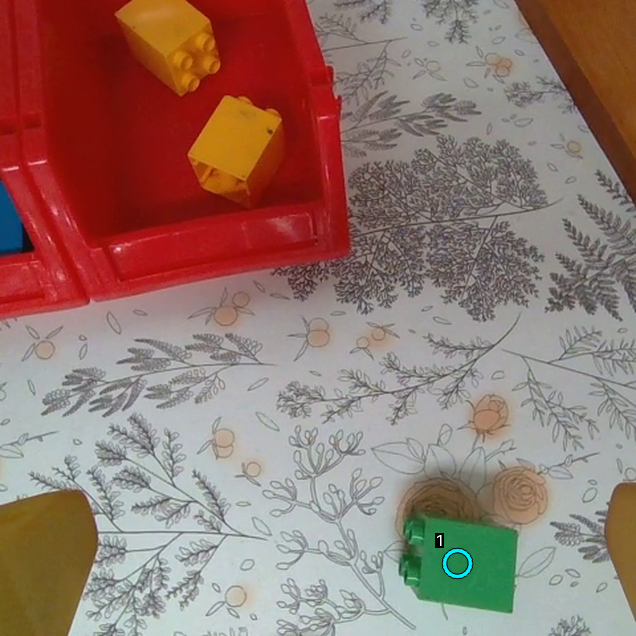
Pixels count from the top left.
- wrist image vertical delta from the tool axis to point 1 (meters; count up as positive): -0.106
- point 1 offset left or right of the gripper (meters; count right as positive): +0.045
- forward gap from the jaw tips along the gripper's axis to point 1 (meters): 0.076
